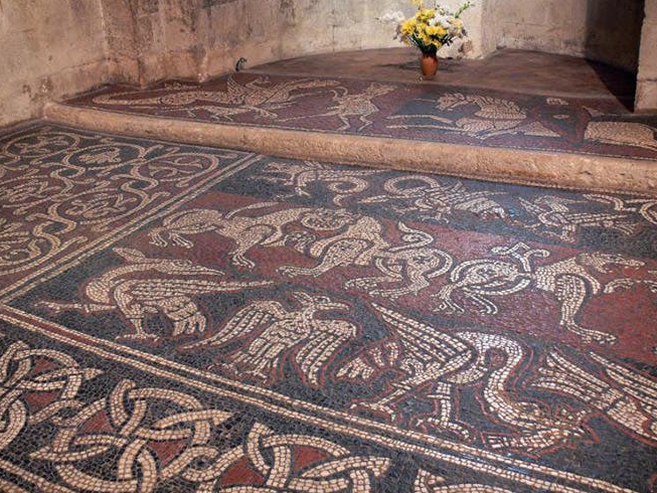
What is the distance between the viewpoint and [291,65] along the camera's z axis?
7.11 metres

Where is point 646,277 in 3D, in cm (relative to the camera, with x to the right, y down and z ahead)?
(139, 13, 312)

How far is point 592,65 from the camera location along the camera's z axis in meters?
6.67

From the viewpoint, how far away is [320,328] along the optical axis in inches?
111

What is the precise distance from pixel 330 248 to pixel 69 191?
5.92 ft

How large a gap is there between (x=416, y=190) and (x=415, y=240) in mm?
718

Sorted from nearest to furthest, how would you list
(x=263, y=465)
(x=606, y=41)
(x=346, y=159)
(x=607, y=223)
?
(x=263, y=465) < (x=607, y=223) < (x=346, y=159) < (x=606, y=41)

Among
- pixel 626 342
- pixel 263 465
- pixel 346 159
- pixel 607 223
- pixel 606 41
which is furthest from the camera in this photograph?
pixel 606 41

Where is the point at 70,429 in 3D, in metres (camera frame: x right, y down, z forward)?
(-0.83, 0.59, 2.30)

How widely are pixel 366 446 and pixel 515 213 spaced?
2020 millimetres

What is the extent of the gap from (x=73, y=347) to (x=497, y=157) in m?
2.74

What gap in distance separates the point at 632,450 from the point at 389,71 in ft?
16.5

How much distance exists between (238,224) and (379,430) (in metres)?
1.80

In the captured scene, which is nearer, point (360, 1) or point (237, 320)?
point (237, 320)

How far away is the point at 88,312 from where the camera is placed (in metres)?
2.99

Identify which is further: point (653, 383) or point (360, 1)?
point (360, 1)

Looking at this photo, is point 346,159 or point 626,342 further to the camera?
point 346,159

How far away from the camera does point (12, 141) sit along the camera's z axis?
5.25 metres

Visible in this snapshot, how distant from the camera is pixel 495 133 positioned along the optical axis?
4.75 metres

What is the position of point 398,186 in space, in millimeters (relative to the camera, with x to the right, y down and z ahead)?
(421, -357, 4258)

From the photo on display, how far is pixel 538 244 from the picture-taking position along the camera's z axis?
3.47 metres

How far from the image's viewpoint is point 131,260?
3457 millimetres

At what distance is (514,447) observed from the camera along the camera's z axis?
218 centimetres
